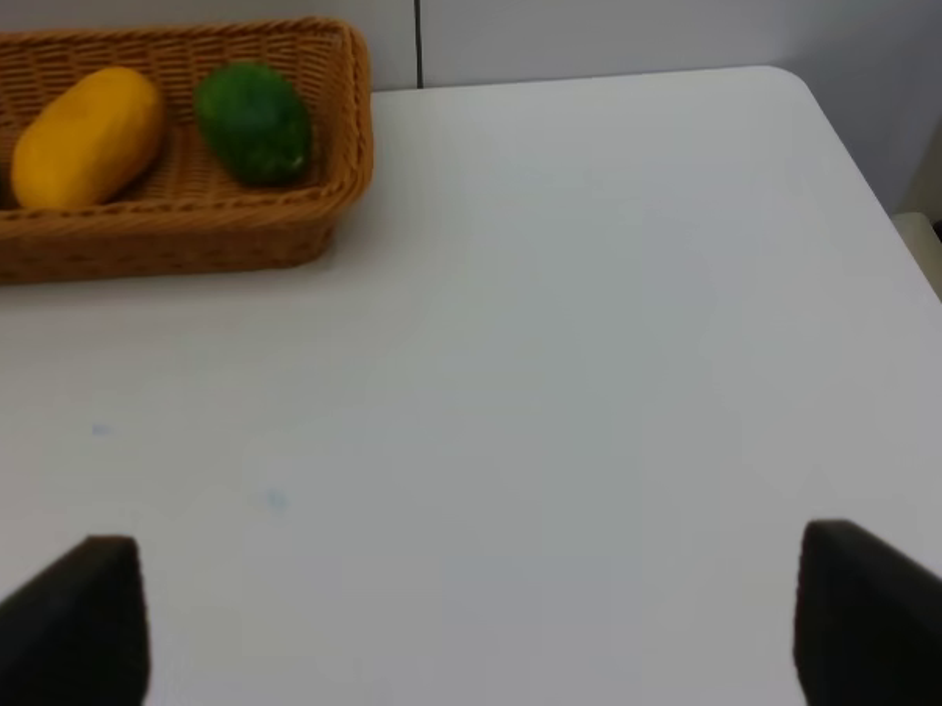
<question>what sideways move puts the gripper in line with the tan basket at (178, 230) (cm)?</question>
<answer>Left: 13.9 cm</answer>
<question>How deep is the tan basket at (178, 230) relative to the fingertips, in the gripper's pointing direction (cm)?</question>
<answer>~37.8 cm</answer>
